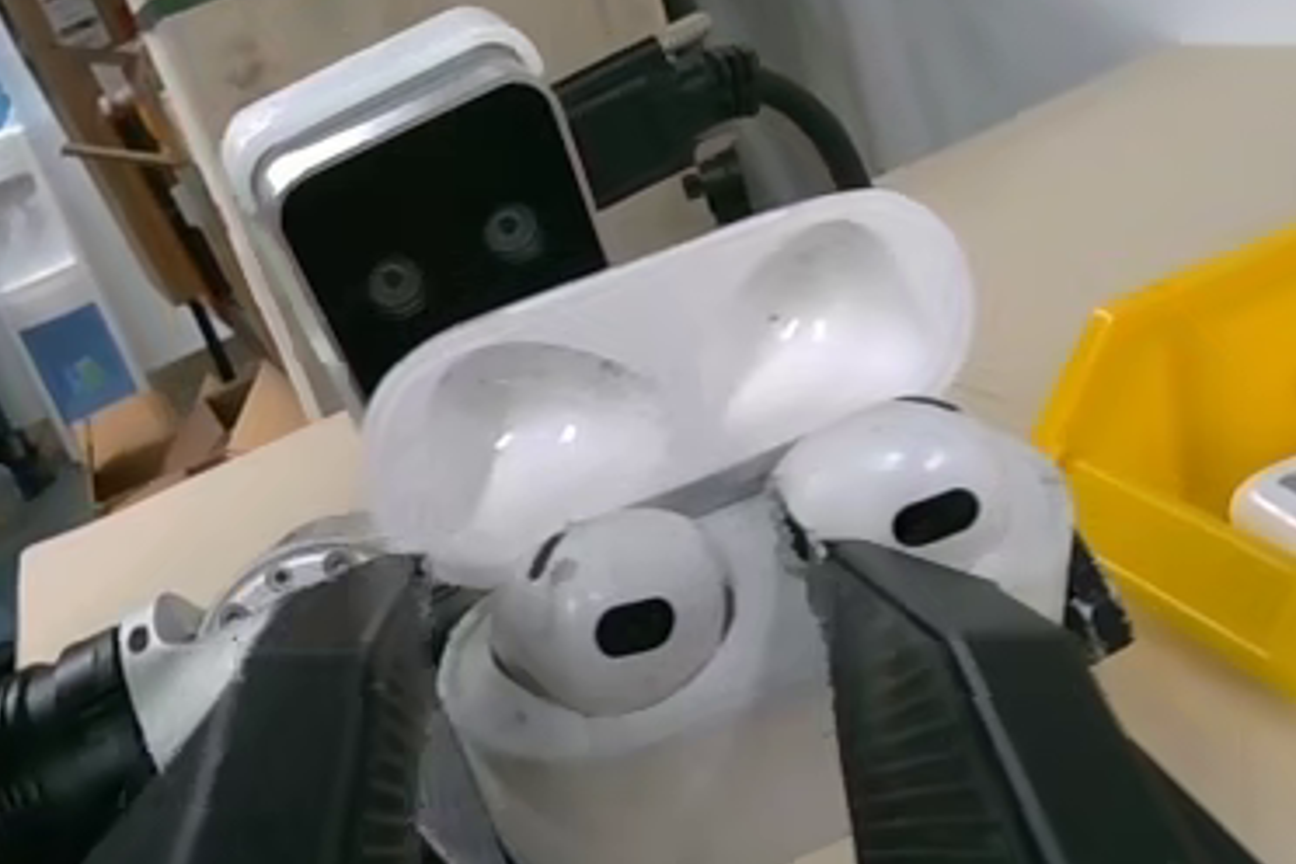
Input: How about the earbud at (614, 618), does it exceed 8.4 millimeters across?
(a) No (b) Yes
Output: b
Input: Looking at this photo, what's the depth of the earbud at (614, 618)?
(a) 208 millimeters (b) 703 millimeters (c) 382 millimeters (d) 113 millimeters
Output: d
